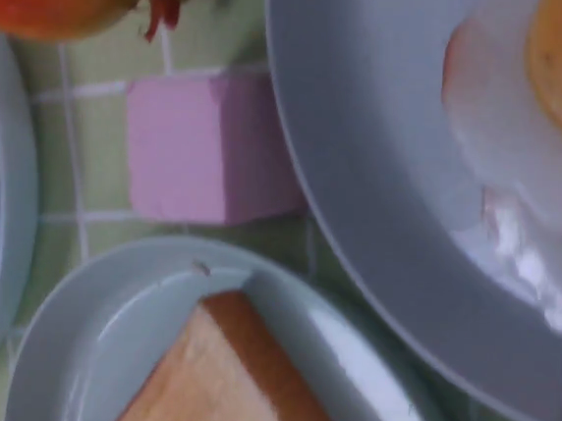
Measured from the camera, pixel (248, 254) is 0.250 m away.
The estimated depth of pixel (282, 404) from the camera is 0.248 m.
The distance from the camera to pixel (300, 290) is 0.241 m.
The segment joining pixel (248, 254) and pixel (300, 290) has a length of 0.019 m.
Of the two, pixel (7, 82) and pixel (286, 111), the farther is pixel (7, 82).
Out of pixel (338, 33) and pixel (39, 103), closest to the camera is pixel (338, 33).
